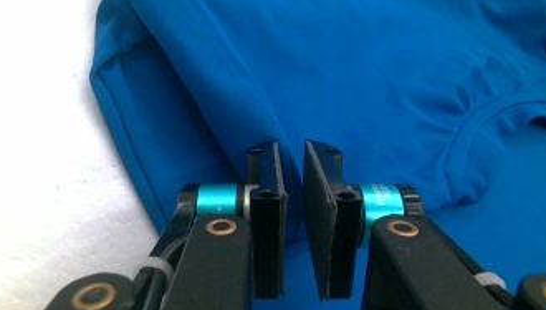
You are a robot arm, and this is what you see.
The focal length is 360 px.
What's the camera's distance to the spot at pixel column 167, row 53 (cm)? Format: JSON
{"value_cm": 11.2}
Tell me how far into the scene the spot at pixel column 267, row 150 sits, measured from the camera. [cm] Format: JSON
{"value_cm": 10.6}
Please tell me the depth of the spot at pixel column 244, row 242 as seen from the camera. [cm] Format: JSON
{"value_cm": 6.8}
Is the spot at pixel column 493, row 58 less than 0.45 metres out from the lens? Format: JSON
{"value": true}
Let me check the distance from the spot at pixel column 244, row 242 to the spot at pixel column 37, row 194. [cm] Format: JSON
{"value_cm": 6.4}
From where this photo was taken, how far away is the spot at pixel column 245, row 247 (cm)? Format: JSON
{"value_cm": 6.7}
